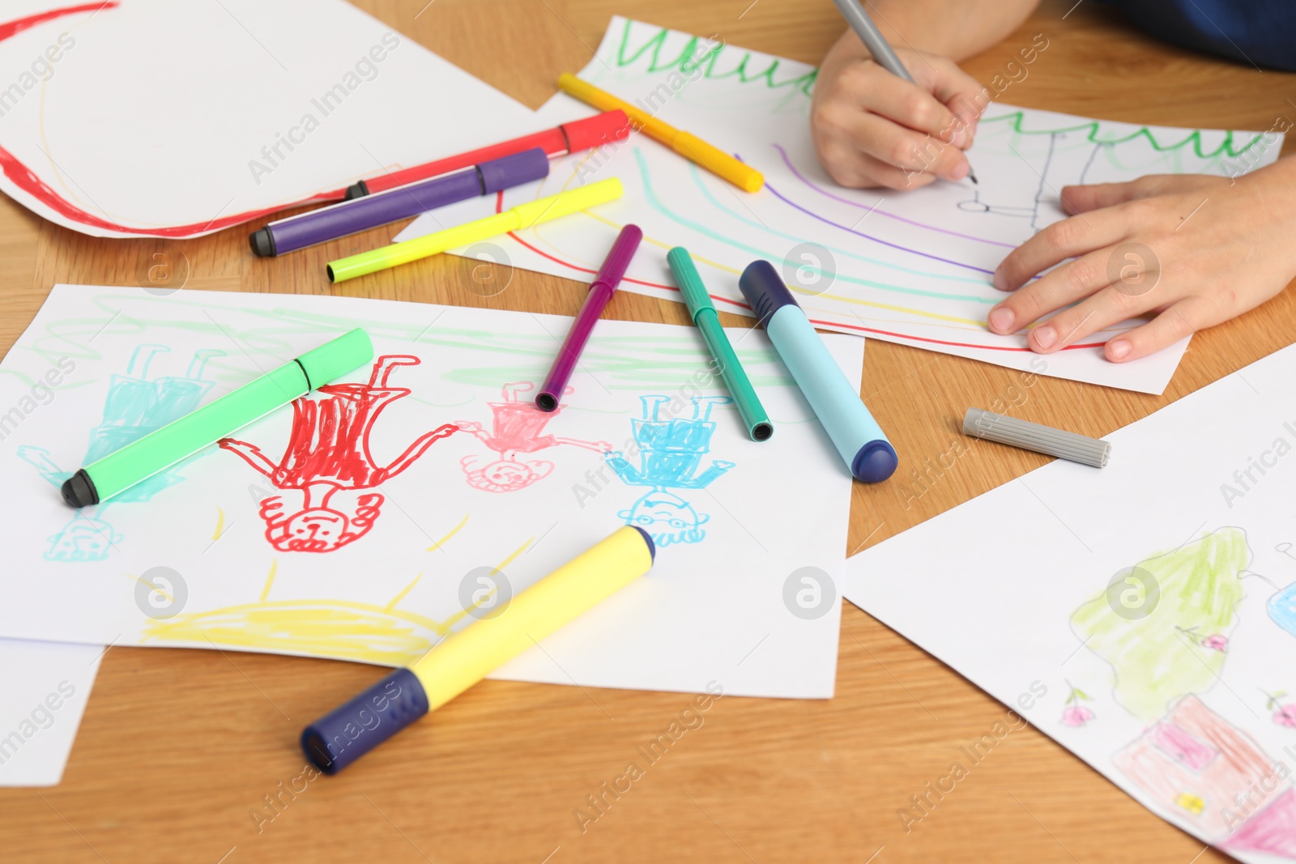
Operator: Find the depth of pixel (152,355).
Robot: 519 mm
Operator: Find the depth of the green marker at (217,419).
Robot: 486 mm
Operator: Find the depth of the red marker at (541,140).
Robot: 622 mm
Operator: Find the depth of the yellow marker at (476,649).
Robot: 425 mm
